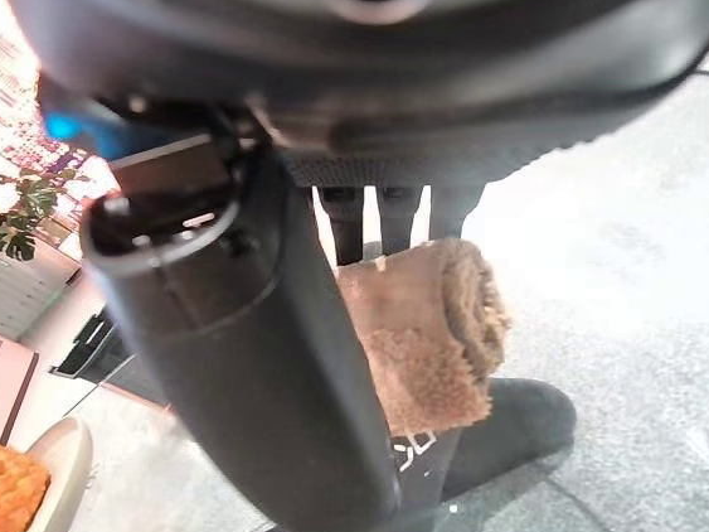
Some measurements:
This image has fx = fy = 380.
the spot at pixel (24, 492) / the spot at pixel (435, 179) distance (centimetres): 44.6
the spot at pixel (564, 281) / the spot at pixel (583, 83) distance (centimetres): 59.3
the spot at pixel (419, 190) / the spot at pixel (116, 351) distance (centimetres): 83.2
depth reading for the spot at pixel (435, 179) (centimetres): 7.5
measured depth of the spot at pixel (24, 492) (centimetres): 32.2
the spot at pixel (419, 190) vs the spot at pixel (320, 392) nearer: spot at pixel (320, 392)
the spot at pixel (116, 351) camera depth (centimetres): 75.9
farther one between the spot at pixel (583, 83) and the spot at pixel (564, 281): spot at pixel (564, 281)
